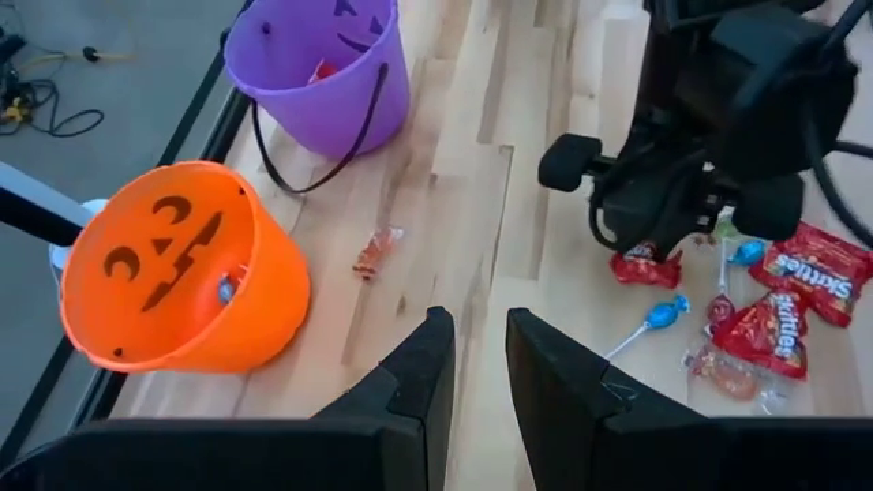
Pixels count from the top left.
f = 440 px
Operator: To spot the blue lollipop at [662, 315] near the beginning of an edge-to-edge sweep of the photo, should the sweep begin at the left or right edge?
A. left
B. right
Robot: B
Operator: If you counted objects on each side of the photo's vertical midline, which side's count, right or left, would leave out the blue lollipop at [662, 315]?
A. right
B. left
Robot: B
